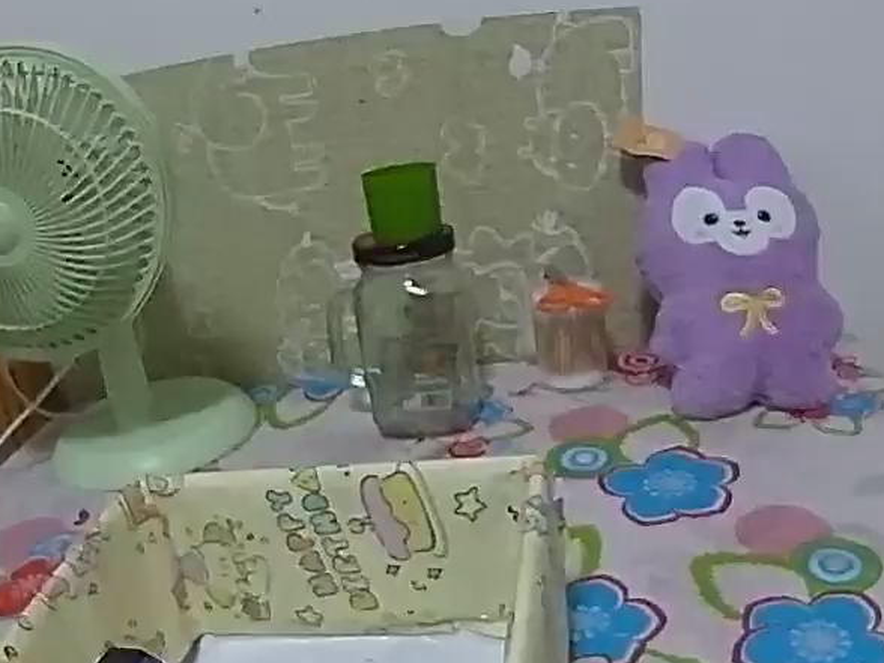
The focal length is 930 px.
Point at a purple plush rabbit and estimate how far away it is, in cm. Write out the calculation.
Pixel: (728, 230)
Edge pixels: (653, 289), (816, 264)
Span in pixels = √((816 − 653)² + (289 − 264)²) = 165 px
Real span ≈ 11.9 cm
Distance from the camera = focal length × real span / span in pixels = 930 × 11.9 / 165 = 67.1 cm
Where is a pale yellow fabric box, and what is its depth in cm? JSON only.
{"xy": [435, 557], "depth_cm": 40.2}
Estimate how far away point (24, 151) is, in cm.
48.2
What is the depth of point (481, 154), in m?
0.717
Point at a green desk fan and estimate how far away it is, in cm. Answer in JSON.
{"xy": [26, 163], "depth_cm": 48.5}
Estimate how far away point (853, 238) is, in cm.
74.4
